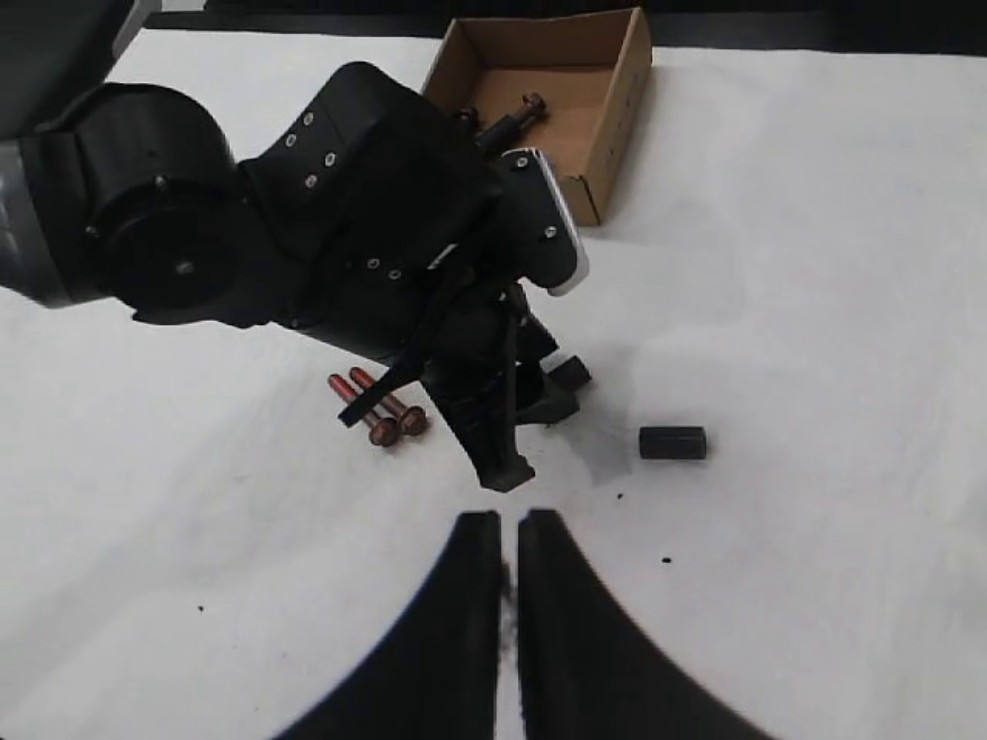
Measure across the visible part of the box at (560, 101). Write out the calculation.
Physical size ≈ 15.3 cm
Opposite edges: (433, 61), (630, 123)
Apparent size = √((630 - 433)² + (123 - 61)²) = 207 px
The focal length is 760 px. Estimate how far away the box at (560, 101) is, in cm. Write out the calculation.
Distance = focal length × physical size / apparent size = 760 × 15.3 / 207 = 56.2 cm
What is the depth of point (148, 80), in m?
0.761
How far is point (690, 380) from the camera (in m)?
0.440
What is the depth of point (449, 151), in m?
0.270
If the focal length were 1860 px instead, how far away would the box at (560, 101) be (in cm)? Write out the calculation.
Distance = focal length × physical size / apparent size = 1860 × 15.3 / 207 = 137.5 cm
